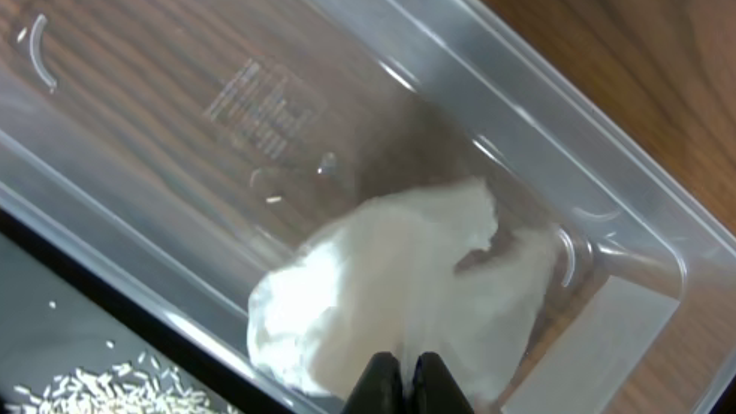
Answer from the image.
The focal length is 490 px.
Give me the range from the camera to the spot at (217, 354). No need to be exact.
242 millimetres
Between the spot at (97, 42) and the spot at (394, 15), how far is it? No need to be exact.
139 millimetres
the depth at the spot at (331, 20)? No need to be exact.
239 millimetres
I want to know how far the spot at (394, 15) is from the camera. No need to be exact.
242 millimetres
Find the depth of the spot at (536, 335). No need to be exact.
256 millimetres
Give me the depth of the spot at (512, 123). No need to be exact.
242 millimetres
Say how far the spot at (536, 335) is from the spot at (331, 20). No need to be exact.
195 millimetres
